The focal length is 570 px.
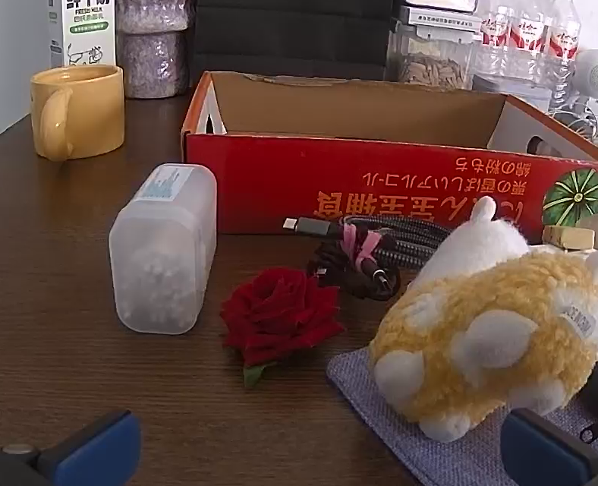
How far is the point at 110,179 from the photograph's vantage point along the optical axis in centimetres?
47.4

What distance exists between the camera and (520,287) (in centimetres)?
17.7

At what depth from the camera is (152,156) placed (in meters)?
0.53

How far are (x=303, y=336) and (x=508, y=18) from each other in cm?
71.4

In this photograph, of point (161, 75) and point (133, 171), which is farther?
point (161, 75)

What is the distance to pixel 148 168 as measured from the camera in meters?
0.51

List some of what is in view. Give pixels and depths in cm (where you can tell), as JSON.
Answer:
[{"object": "purple cloth pouch", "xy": [462, 467], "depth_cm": 21.1}, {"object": "yellow-and-white plush toy", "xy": [492, 338], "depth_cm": 17.5}, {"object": "open red cardboard box", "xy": [401, 194], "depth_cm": 38.3}, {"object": "clear plastic container", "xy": [166, 247]}, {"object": "yellow mug", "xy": [79, 110], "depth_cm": 49.7}, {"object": "coiled cable", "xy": [371, 254]}]

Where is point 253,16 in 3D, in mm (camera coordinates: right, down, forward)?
(-61, -298, 704)

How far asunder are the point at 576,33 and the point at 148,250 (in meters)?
0.79

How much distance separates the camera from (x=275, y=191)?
374mm

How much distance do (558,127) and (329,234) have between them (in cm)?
30.1

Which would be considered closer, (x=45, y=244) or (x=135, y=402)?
(x=135, y=402)

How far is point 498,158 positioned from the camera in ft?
1.23

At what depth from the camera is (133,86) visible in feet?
2.43

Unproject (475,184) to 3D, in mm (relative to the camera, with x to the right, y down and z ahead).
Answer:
(123, -42, 384)

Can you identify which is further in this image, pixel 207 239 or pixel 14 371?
pixel 207 239

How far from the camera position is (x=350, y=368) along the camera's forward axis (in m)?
0.26

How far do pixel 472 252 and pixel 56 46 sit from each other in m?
0.62
